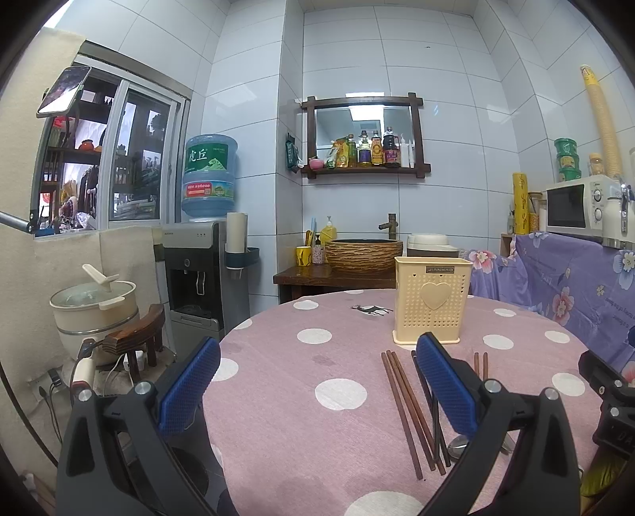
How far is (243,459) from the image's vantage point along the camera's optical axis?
6.77 inches

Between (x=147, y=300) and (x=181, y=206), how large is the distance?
46.0cm

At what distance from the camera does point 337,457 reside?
18.1 centimetres

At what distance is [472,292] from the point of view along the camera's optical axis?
2.794 ft

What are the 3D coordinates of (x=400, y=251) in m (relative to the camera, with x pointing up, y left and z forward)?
(0.074, -0.382, 1.084)

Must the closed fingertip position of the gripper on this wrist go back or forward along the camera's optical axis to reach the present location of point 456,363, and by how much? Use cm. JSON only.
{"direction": "back", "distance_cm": 5.3}

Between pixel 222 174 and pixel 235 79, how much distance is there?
68.3cm

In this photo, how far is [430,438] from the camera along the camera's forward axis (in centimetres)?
18.9

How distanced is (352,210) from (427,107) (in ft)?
2.85

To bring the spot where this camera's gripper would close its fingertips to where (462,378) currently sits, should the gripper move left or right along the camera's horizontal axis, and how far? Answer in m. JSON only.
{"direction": "right", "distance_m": 0.052}

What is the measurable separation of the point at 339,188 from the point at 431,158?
0.61m

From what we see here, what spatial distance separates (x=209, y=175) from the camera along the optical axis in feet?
3.04

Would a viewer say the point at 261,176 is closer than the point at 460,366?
No

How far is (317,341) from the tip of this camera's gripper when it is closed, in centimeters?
33.7

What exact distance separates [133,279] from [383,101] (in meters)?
1.65

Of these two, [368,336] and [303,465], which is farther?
[368,336]

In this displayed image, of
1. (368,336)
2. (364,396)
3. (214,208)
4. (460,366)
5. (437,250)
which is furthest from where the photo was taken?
(214,208)

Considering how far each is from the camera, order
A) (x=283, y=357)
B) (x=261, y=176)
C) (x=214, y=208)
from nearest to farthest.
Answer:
(x=283, y=357)
(x=214, y=208)
(x=261, y=176)

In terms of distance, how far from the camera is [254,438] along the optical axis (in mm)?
205

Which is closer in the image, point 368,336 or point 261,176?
point 368,336

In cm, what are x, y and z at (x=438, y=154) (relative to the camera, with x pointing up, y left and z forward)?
(68.5, -73.5, 124.2)

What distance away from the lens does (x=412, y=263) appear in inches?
15.27

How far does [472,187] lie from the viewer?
122.1 cm

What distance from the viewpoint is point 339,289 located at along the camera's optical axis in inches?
42.65

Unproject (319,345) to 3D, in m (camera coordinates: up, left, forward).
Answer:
(-0.145, -0.003, 0.431)

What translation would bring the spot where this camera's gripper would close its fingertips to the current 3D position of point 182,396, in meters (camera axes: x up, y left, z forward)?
(-0.011, 0.047, -0.064)

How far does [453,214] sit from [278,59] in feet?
4.48
